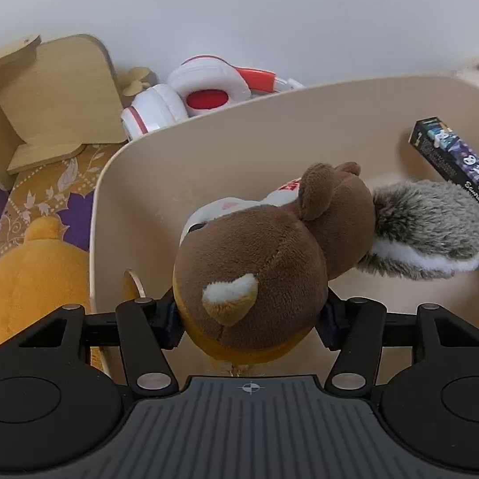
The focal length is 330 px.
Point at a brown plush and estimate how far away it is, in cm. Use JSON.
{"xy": [253, 273], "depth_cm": 9.5}
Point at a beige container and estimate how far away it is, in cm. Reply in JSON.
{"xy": [246, 149], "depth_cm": 21.6}
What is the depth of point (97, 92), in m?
0.283
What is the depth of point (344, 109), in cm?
22.1
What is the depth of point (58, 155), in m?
0.337
